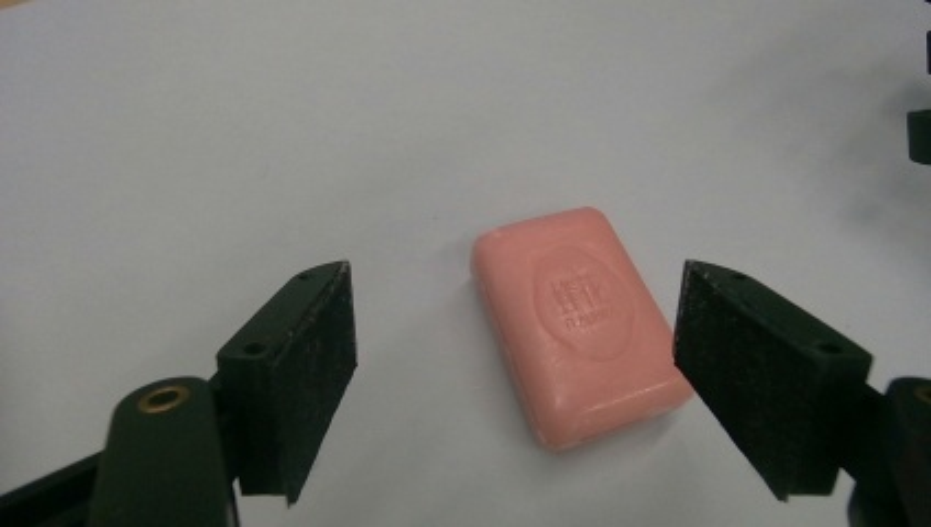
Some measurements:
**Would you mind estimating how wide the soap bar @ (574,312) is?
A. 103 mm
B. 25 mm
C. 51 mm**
C

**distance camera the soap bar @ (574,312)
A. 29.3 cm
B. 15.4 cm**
B

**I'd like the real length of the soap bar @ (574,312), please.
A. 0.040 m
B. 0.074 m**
B

